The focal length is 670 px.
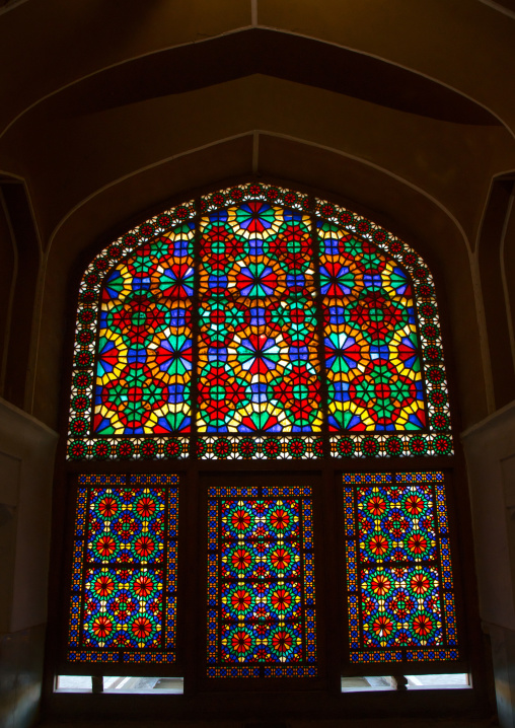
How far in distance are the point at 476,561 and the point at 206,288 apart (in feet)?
9.63

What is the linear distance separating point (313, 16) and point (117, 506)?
11.8 feet

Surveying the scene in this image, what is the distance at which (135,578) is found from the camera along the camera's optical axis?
15.6ft

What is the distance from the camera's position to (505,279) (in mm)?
4895

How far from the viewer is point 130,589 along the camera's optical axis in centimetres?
474

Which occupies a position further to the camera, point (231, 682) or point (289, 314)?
point (289, 314)

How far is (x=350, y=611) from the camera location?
4730 mm

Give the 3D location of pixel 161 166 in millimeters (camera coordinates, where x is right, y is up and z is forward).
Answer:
(-766, 1577, 5320)

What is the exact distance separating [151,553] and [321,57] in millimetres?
3617

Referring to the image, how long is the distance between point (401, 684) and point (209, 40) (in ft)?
14.7

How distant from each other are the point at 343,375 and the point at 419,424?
2.27ft

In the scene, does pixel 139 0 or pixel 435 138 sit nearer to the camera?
pixel 139 0

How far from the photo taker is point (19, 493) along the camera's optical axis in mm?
4395

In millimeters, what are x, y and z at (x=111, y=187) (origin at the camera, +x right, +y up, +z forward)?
(-1156, 1396, 5250)

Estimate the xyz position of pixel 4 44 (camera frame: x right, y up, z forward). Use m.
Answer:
(-1.37, 1.73, 3.60)

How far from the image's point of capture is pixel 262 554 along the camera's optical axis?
4832mm

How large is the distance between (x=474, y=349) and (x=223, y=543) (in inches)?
92.5

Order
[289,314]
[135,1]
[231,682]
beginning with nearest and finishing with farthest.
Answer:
[135,1] → [231,682] → [289,314]

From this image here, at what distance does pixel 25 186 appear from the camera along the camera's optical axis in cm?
457

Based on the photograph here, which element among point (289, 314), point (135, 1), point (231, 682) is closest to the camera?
point (135, 1)

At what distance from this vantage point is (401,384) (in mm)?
5215

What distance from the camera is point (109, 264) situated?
5.63m

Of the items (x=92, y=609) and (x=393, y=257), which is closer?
(x=92, y=609)
